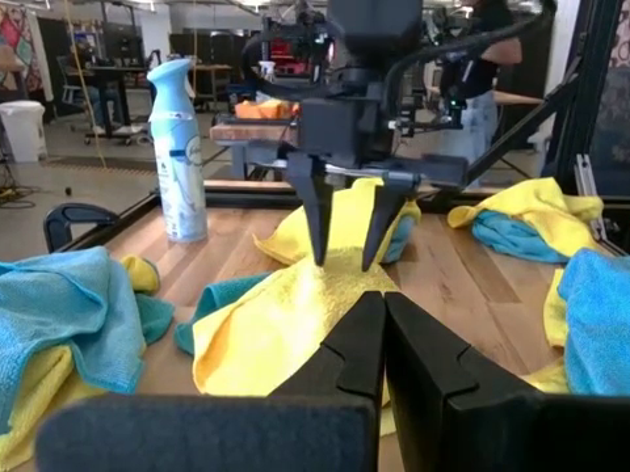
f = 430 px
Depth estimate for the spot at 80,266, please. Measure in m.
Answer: The depth is 0.403m.
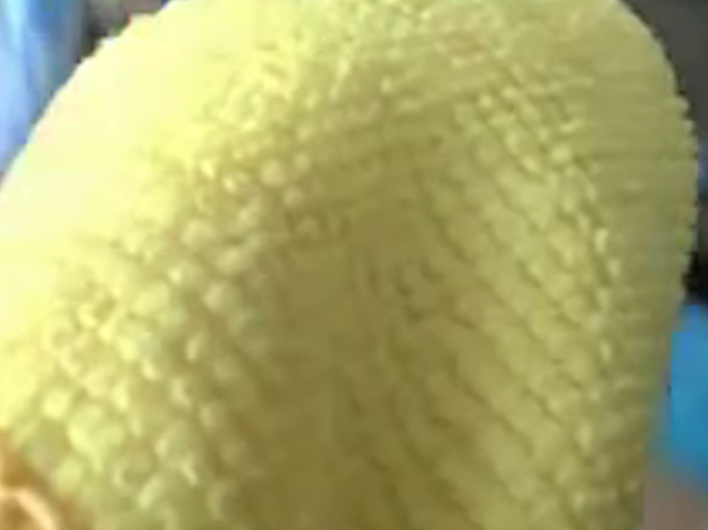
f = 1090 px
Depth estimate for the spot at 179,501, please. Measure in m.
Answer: The depth is 0.070m.
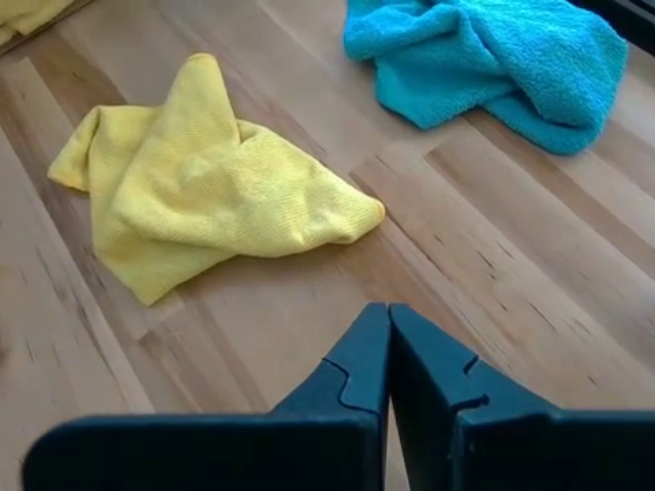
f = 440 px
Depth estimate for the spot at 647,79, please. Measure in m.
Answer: The depth is 0.300m.
